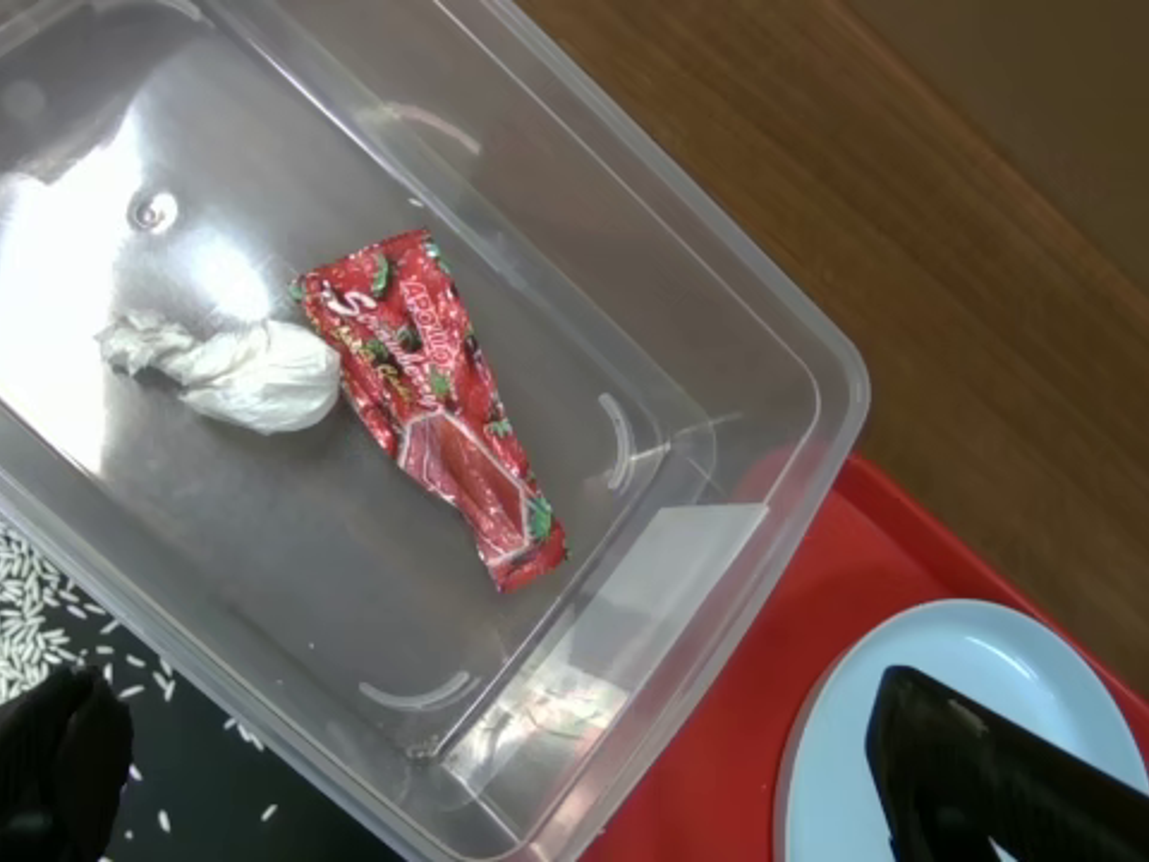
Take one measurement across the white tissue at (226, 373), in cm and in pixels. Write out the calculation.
Real span: about 7.9 cm
Edge pixels: (111, 365), (338, 382)
Span in the image = sqrt((338 - 111)^2 + (382 - 365)^2) = 228 px
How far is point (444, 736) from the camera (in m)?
0.27
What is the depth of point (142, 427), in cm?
26.7
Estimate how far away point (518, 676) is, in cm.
28.2
